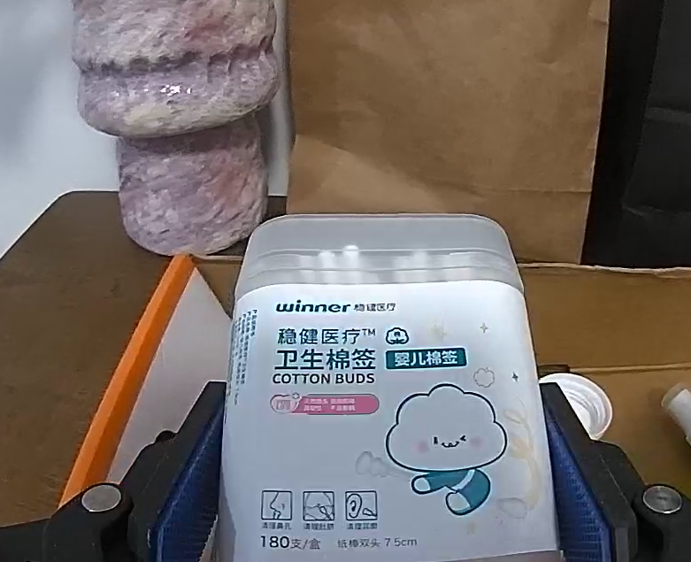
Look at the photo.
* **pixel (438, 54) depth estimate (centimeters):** 29.8
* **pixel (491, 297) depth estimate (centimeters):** 10.7
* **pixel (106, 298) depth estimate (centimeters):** 32.1
